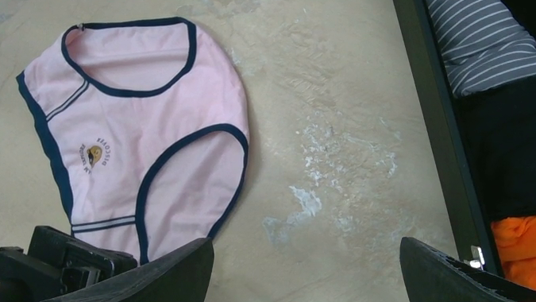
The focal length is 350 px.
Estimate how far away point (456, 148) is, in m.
0.211
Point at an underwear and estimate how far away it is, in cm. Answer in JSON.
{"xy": [131, 87], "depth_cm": 35.5}
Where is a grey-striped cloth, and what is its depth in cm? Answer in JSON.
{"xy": [491, 55], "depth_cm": 23.5}
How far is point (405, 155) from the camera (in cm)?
29.2
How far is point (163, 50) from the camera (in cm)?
35.5
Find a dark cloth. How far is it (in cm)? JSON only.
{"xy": [507, 115], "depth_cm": 22.7}
